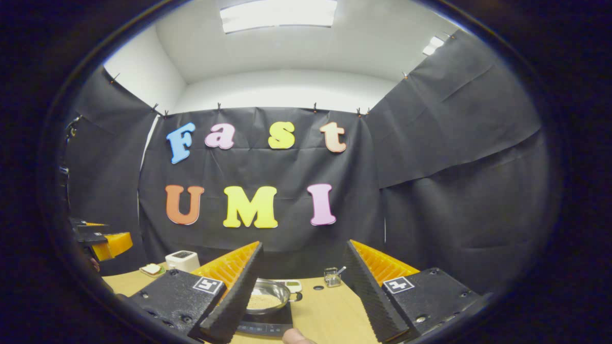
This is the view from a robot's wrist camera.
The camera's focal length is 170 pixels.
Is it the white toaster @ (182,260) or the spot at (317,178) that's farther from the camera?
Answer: The spot at (317,178)
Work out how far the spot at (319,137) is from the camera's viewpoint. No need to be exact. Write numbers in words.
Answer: Fifty-one inches
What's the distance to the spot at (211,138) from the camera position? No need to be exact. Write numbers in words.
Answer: Forty-four inches
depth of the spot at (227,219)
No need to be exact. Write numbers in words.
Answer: Thirty-eight inches
